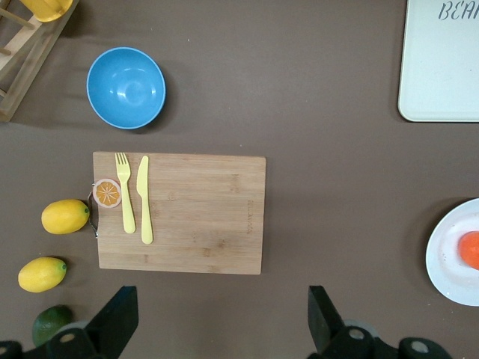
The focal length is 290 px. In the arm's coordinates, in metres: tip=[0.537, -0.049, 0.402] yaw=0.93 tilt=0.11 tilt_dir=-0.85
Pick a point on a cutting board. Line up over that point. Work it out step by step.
Cutting board: at (206, 197)
Spot straight below the gripper: (241, 174)
Gap right in the picture: about -0.067 m
Gap up in the picture: about -0.042 m
Picture right, in the arm's axes = (cos(yaw), sin(yaw)) = (cos(0.93), sin(0.93)) = (0.598, 0.802)
Picture up, in the arm's axes = (-sin(yaw), cos(yaw)) = (-0.802, 0.598)
Move = gap right * picture right + gap up * picture up = -0.067 * (0.598, 0.802) + (-0.042) * (-0.802, 0.598) = (-0.006, -0.079) m
Goal = tip + move = (0.537, -0.049) + (-0.006, -0.079) = (0.531, -0.128) m
Length of the move = sqrt((-0.006)^2 + (-0.079)^2) = 0.079 m
Lined up before moving (within 0.02 m)? 0.079 >= 0.02, so no
